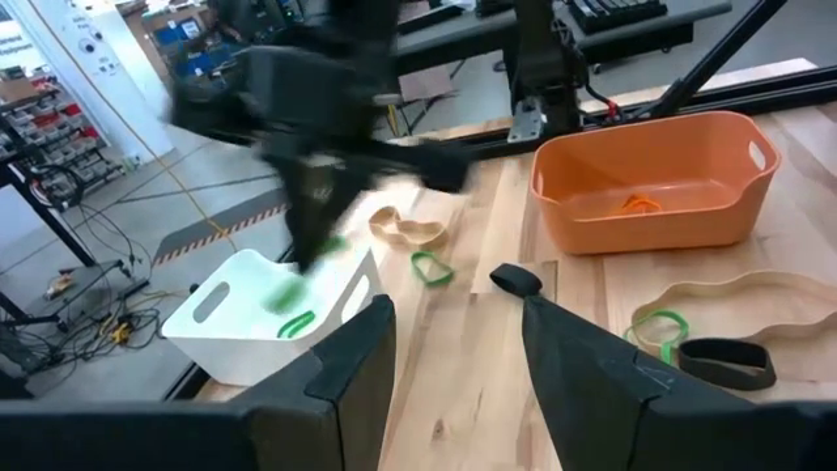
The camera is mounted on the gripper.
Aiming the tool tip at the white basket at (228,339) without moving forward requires 7.1in to the left and 6.0in down.
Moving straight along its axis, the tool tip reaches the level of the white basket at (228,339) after 8.6in.
